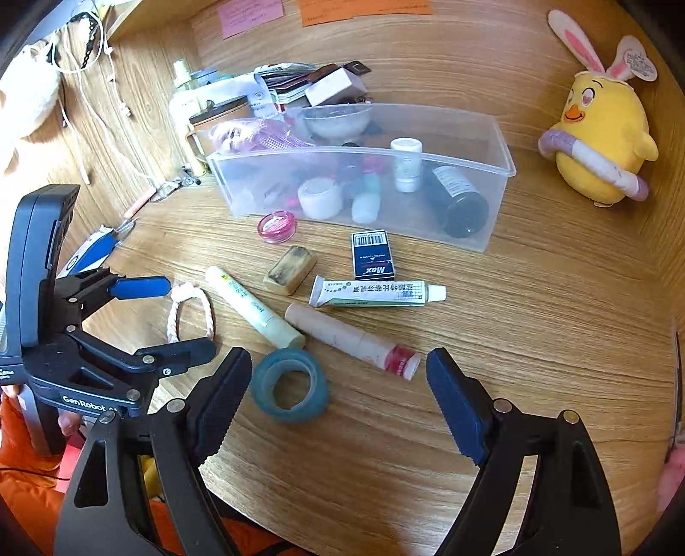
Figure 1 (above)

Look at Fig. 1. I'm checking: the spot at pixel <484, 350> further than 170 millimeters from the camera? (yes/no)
No
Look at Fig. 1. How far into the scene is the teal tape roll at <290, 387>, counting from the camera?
140 millimeters
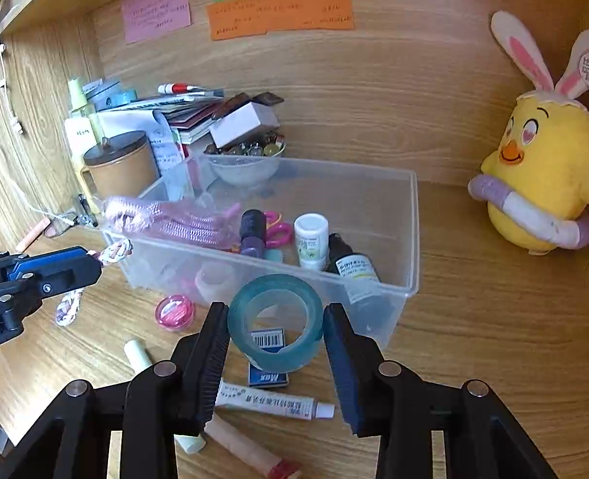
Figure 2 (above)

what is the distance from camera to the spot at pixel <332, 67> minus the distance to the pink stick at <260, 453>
205 millimeters
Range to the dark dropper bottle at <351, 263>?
226 millimeters
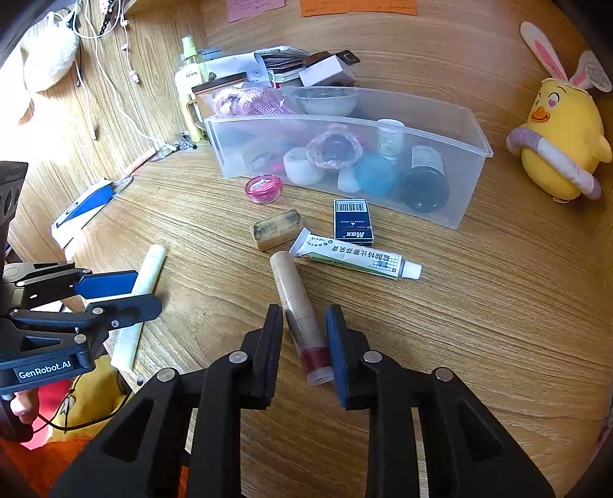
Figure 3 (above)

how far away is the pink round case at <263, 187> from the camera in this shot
213 millimeters
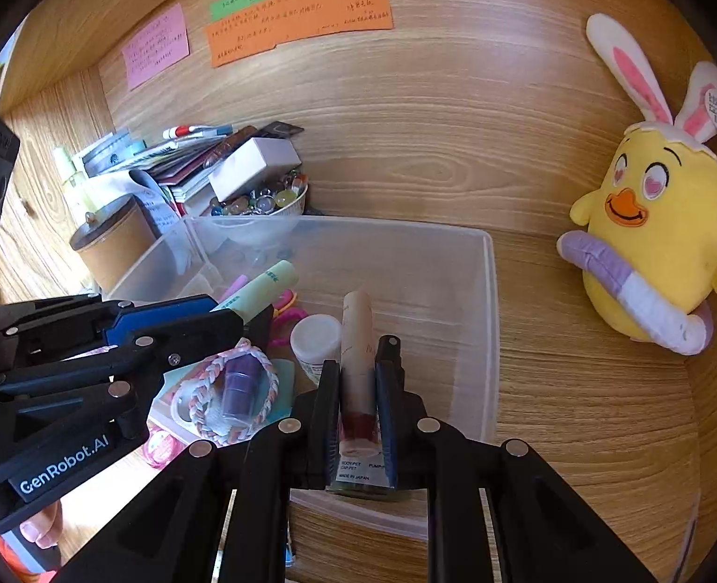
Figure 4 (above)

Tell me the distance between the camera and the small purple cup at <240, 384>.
156 millimeters
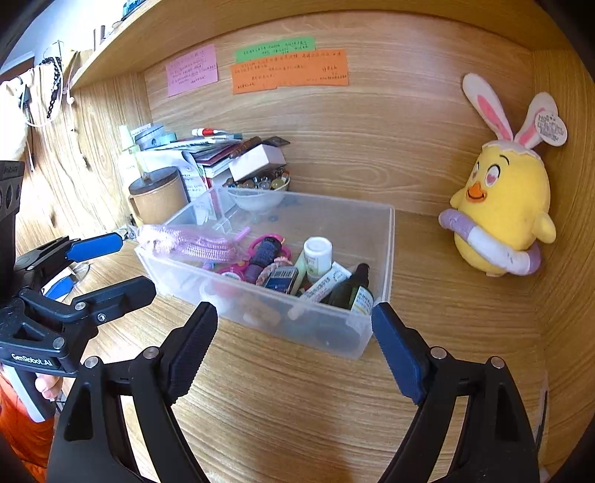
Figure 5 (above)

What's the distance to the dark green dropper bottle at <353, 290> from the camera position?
199 millimeters
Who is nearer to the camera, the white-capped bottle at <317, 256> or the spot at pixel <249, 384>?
The spot at pixel <249, 384>
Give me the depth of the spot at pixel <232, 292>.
180 millimeters
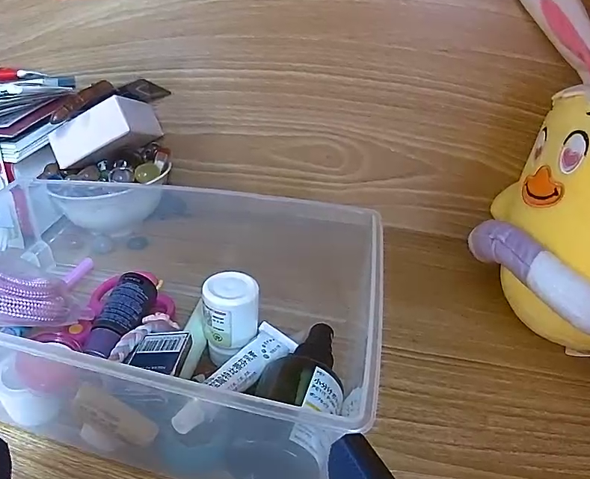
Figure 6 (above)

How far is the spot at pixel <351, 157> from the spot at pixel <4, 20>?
359 millimeters
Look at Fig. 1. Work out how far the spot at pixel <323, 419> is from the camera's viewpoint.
125 millimeters
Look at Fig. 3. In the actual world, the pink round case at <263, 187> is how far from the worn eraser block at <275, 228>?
62 millimeters
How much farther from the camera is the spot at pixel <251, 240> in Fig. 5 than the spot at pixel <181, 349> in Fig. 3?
210 millimeters
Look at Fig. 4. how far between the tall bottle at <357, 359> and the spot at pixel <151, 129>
450 millimeters
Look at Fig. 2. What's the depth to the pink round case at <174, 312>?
239 millimeters
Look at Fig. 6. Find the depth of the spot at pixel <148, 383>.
147 millimeters
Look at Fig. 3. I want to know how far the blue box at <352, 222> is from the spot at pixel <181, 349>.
146 millimeters
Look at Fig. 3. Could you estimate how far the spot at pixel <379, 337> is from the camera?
118 millimeters
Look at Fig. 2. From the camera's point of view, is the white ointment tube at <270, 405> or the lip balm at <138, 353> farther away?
The lip balm
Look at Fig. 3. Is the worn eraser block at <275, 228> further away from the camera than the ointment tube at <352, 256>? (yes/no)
Yes
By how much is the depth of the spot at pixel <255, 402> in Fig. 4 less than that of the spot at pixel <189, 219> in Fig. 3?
63 millimeters
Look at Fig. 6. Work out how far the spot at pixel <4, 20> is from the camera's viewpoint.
362 millimeters
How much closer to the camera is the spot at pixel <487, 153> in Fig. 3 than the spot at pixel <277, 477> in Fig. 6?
60 millimeters
